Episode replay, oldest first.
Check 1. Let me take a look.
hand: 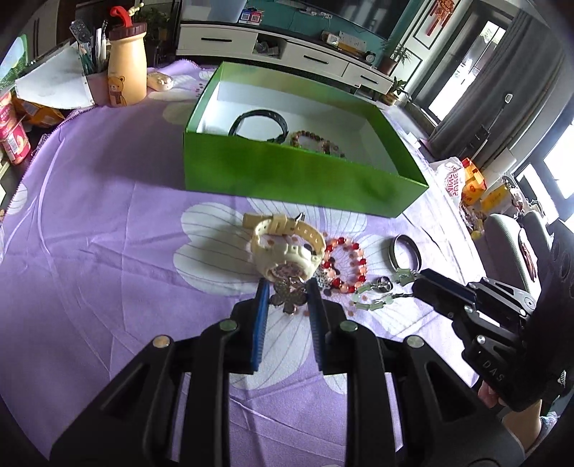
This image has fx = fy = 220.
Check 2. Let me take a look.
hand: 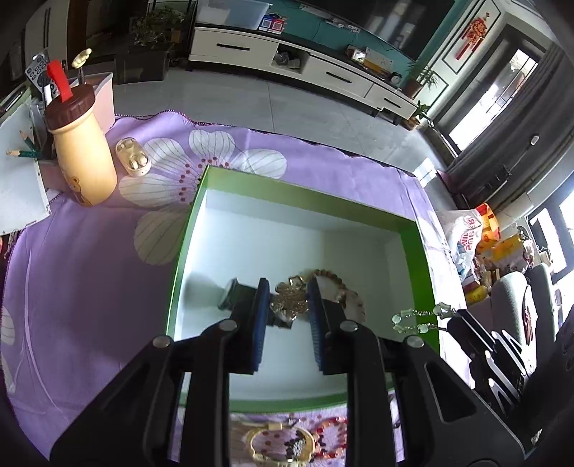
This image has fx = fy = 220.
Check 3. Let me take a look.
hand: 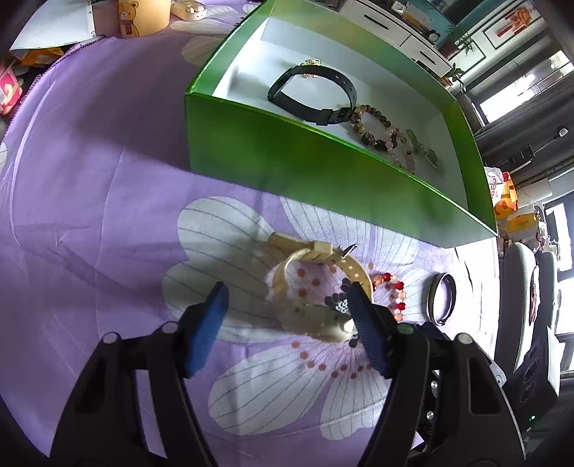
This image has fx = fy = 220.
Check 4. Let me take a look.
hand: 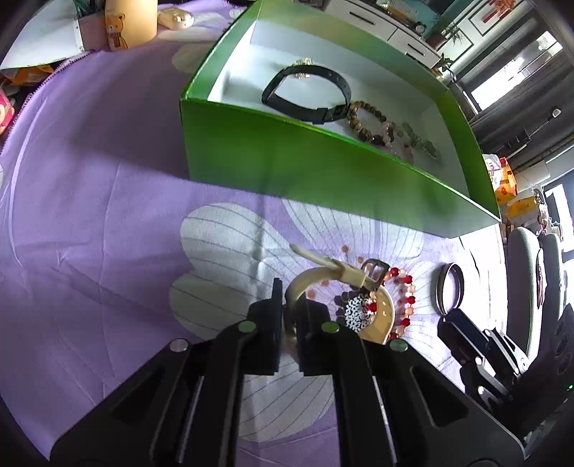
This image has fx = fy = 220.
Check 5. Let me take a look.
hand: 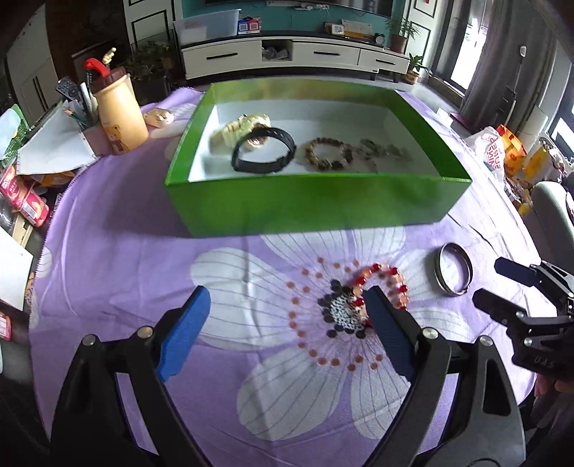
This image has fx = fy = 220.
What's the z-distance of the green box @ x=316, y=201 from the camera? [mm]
169
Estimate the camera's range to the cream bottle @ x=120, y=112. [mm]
225
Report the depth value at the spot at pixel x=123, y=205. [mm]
216
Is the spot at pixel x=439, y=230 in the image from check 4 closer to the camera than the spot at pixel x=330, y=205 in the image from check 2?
yes
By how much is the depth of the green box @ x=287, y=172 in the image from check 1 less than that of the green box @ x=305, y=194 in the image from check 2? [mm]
33
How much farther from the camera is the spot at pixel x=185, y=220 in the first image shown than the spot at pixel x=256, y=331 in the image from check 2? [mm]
112
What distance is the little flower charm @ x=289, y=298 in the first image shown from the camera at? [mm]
124
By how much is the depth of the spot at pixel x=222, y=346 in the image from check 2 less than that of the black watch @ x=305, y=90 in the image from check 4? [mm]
127
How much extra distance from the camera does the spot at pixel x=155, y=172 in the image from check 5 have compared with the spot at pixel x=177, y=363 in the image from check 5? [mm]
180
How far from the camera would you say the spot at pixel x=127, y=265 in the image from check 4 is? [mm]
109
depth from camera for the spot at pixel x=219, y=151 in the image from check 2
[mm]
307
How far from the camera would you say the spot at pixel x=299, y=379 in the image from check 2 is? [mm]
192
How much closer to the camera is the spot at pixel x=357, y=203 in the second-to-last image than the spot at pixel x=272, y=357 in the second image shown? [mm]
44
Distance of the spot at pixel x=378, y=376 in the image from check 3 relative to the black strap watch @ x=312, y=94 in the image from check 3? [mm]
276
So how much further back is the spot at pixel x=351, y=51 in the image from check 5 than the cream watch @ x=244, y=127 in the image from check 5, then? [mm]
1129
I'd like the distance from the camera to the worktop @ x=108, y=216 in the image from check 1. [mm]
162
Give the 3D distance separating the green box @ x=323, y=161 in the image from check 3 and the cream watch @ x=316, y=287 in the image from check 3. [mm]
86
